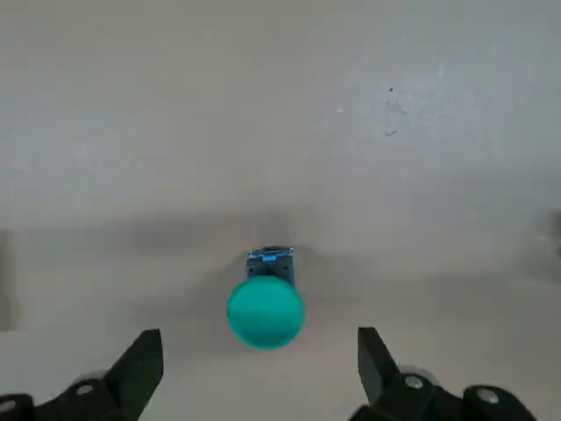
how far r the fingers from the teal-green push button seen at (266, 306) 1.4cm in a straight line.
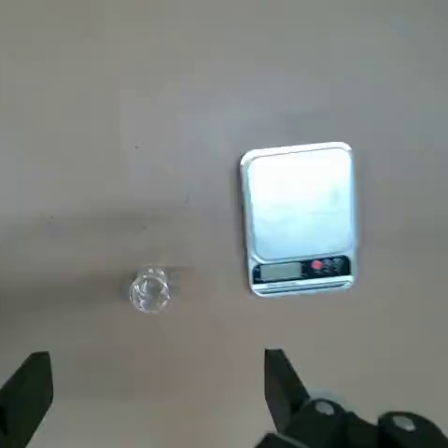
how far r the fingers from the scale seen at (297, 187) 37.2cm in a straight line.
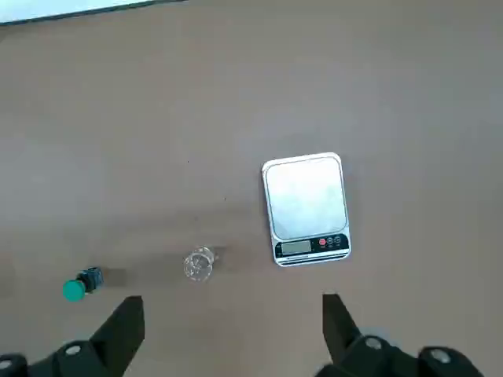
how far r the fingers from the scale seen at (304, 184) 42.1cm in a straight line.
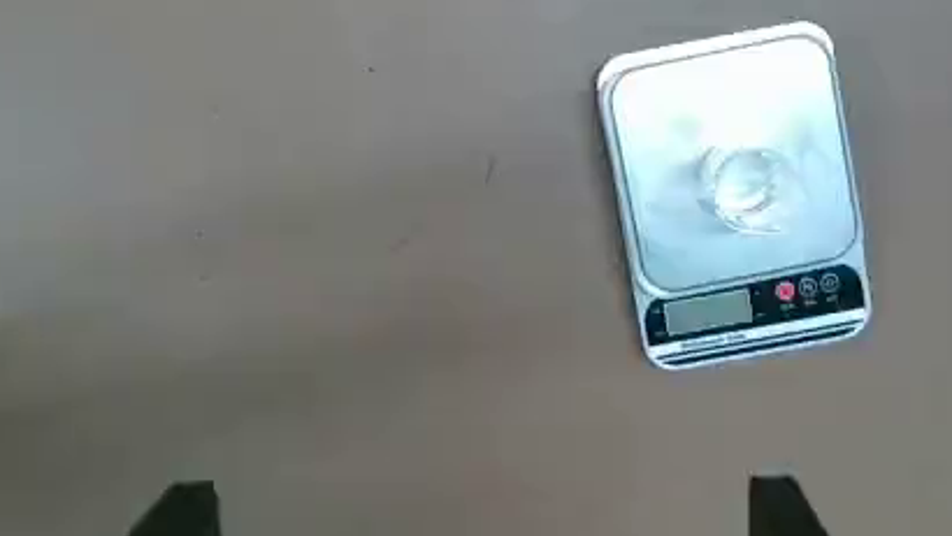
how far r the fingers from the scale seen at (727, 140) 41.8cm in a straight line.
